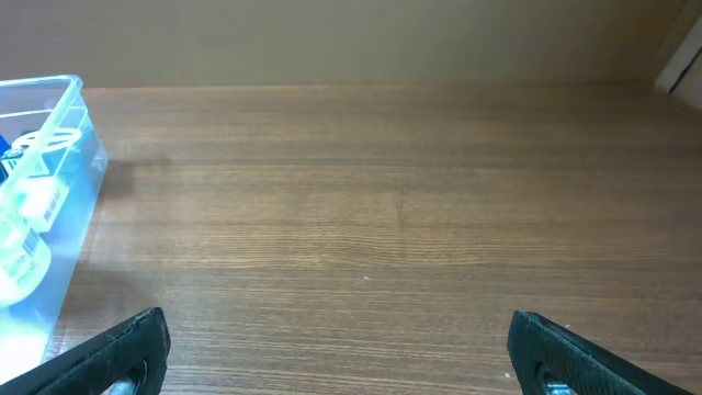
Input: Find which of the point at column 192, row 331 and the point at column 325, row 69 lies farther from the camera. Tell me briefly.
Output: The point at column 325, row 69, by depth.
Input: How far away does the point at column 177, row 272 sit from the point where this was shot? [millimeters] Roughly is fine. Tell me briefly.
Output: Looks like 298 mm.
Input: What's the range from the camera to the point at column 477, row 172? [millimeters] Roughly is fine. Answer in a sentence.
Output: The point at column 477, row 172 sits about 406 mm away.
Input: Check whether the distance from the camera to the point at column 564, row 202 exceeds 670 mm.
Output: Nope
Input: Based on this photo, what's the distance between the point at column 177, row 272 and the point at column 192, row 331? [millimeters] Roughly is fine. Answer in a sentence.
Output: I get 61 mm.
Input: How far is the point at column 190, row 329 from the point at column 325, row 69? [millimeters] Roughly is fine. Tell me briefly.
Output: 452 mm
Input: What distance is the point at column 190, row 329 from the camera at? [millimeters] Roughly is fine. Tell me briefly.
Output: Approximately 259 mm.
